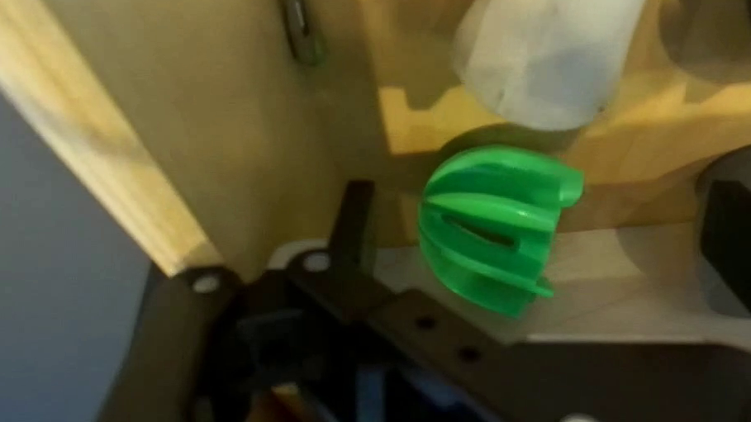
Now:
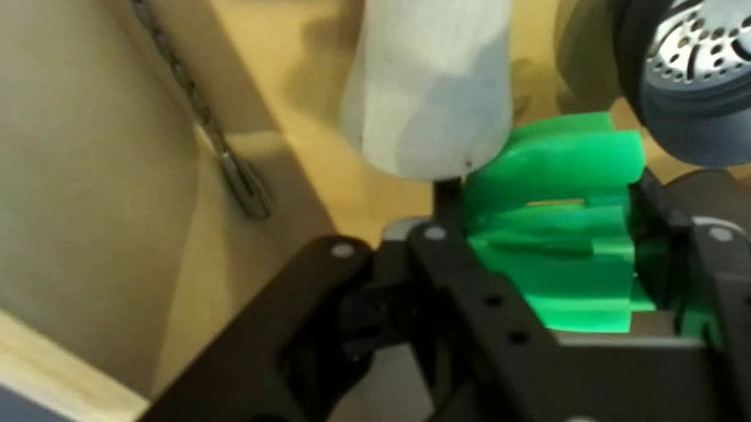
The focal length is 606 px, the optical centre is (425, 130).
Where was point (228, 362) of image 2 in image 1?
on the gripper
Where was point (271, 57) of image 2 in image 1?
out of view
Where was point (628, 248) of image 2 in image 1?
moved
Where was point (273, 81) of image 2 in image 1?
out of view
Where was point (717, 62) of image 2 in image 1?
out of view
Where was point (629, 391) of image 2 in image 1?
on the gripper
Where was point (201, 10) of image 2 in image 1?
out of view
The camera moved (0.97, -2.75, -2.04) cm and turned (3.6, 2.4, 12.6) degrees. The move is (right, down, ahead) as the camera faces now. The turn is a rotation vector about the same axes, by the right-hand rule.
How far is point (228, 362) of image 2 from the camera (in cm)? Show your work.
In image 1: it moves with the camera, so can't triangulate
Depth ≈ 8.8 cm
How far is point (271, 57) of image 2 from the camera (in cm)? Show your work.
In image 1: out of view, so can't triangulate
Depth ≈ 16.4 cm
